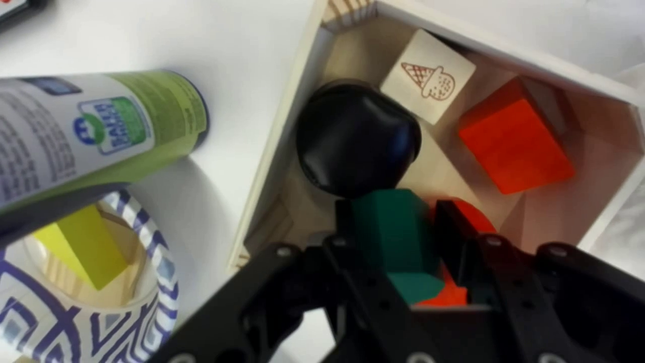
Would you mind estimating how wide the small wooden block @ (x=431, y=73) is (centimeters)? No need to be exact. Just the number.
3

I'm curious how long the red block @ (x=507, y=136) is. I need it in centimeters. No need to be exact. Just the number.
5

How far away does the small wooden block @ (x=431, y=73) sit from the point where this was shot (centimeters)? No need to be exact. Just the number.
15

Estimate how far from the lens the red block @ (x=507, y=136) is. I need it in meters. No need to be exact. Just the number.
0.16

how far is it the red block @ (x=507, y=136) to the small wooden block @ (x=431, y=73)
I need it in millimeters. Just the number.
45

